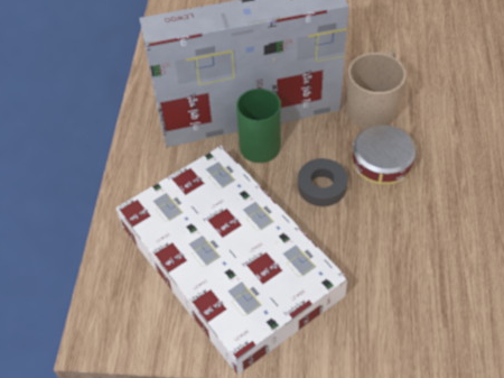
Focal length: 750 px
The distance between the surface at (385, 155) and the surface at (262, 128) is 0.171 m.
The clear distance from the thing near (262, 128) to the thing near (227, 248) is 0.031 m.
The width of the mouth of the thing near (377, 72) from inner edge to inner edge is 0.074 m.
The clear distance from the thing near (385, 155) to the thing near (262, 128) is 0.102 m.
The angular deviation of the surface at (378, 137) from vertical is 90°.
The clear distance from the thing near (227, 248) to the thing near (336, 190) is 0.052 m.
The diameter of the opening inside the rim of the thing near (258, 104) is 0.055 m.
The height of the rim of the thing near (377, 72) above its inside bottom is 0.077 m.
